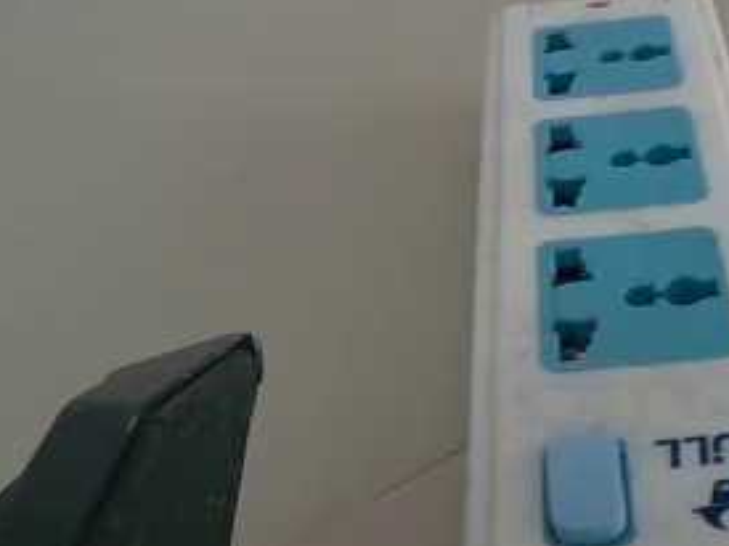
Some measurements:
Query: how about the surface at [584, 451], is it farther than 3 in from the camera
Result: yes
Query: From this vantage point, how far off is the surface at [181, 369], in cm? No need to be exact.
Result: around 9 cm
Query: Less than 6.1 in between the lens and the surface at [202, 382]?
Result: yes
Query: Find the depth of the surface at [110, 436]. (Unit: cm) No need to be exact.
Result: around 8 cm
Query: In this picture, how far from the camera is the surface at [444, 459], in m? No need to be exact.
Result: around 0.19 m
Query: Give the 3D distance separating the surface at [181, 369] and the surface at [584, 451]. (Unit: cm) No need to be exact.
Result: around 7 cm
